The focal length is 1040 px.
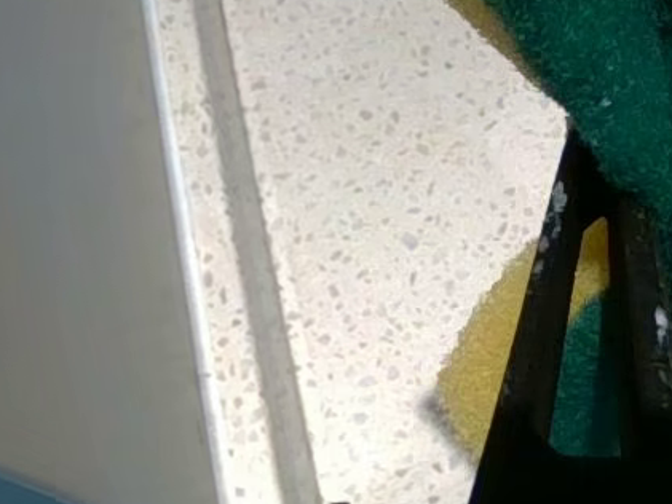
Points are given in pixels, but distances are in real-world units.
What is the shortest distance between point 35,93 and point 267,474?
0.362 ft

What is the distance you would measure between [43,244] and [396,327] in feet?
0.46

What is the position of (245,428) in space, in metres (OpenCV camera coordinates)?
(-0.022, 0.046, 0.288)

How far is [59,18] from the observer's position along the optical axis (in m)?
0.28

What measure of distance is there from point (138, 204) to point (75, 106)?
0.116 ft

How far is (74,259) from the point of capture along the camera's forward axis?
0.779 feet

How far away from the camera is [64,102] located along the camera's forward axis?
0.26m

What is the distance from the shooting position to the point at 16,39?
243mm

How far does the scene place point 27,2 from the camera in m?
0.26

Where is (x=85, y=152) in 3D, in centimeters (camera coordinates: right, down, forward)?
(-5.7, -2.4, 26.4)

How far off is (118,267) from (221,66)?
0.456 feet

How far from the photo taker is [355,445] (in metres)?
0.32

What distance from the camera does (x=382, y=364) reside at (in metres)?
0.33

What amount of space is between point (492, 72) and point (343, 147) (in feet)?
0.19

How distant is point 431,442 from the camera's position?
1.042 feet

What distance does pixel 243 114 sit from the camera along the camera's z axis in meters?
0.39

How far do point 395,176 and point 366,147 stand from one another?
0.02 meters

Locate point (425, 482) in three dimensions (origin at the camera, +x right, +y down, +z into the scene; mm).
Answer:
(27, 67, 313)
